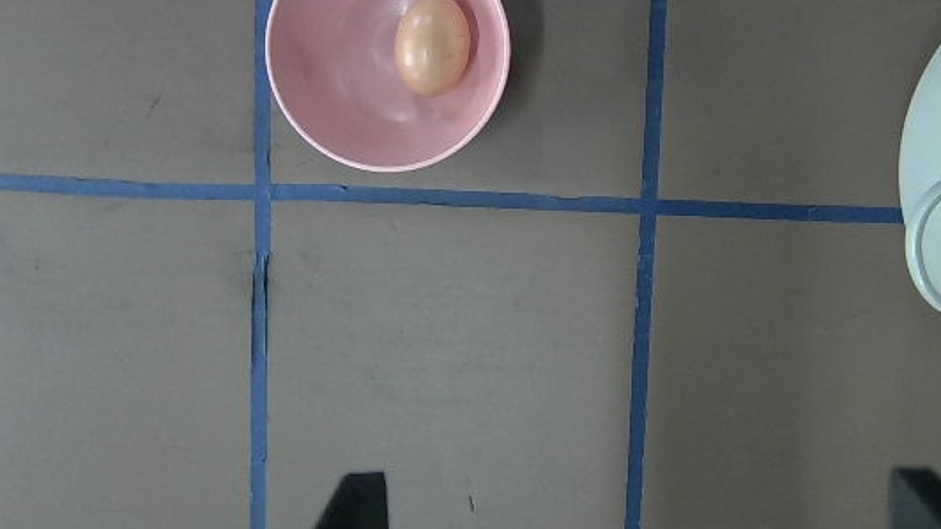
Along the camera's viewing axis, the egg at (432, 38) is 459 mm out.
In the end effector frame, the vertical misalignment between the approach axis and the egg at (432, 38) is 114 mm up.
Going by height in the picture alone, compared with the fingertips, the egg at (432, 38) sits higher.
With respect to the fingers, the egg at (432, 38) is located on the left.
